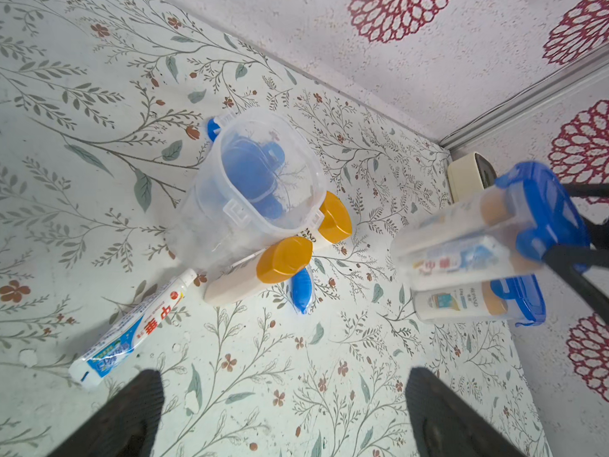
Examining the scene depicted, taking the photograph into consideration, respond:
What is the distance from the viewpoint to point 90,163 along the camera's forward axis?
0.761ft

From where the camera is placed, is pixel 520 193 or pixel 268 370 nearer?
pixel 520 193

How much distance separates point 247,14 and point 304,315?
15.70 inches

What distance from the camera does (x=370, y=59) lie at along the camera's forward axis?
522 millimetres

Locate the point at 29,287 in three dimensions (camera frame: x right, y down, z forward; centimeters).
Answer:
(-19.1, 3.9, 18.8)

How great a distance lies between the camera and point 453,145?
2.572 ft

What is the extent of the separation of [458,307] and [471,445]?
1.289ft

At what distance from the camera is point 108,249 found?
223mm

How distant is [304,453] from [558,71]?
0.86 metres

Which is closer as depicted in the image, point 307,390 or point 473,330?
point 307,390

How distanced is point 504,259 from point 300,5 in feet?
1.33

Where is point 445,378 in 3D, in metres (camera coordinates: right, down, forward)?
(0.214, 0.213, 0.442)

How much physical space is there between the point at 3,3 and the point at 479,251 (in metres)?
0.47

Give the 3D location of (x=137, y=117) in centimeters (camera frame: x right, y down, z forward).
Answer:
(-16.5, -10.2, 26.8)

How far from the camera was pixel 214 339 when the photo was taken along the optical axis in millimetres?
253

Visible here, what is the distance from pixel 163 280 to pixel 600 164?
0.84 meters

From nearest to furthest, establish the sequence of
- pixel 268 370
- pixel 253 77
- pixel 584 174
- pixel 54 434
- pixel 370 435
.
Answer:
pixel 54 434, pixel 268 370, pixel 370 435, pixel 253 77, pixel 584 174

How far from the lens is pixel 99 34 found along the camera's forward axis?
0.27 m

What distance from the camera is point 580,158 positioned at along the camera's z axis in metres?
0.63

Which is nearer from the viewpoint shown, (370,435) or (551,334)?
(370,435)

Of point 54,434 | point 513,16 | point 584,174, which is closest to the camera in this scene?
point 54,434

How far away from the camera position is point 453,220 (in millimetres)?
298

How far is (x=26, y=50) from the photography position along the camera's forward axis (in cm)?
22.6
